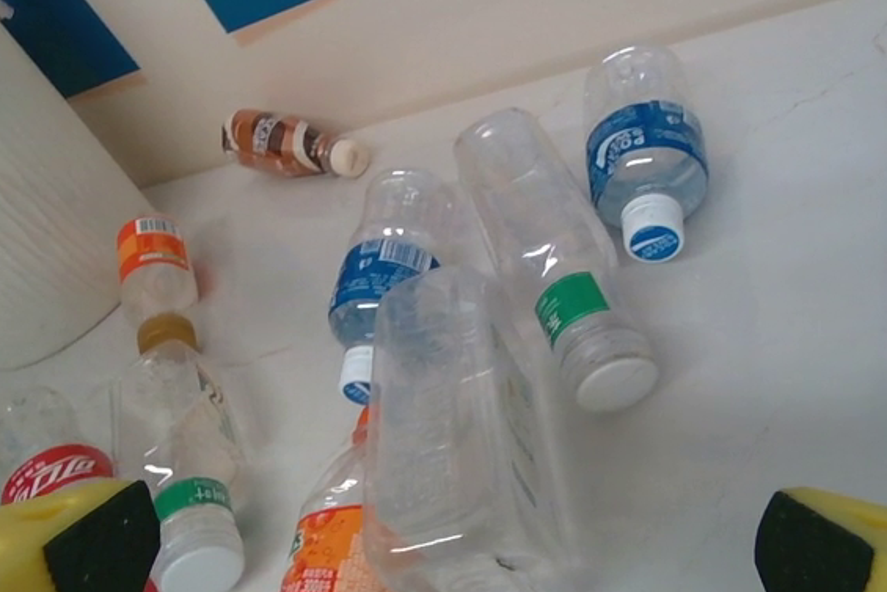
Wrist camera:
<question>For an observer opposite the camera and looking at it, does the orange-labelled bottle @ (333, 586) appear to the left of the green-banded bottle @ (569, 297)?</question>
<answer>no</answer>
<question>With only rightward moves allowed in the camera's view, which of the orange-labelled bottle @ (333, 586) or the green-banded bottle @ (569, 297) should be moved to close the gap between them?</question>
<answer>the orange-labelled bottle</answer>
